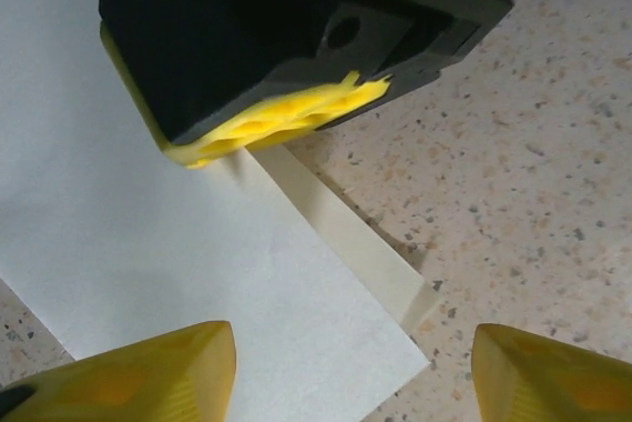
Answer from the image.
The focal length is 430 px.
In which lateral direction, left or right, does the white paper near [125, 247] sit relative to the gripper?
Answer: left
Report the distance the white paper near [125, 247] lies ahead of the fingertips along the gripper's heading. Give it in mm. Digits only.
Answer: 48
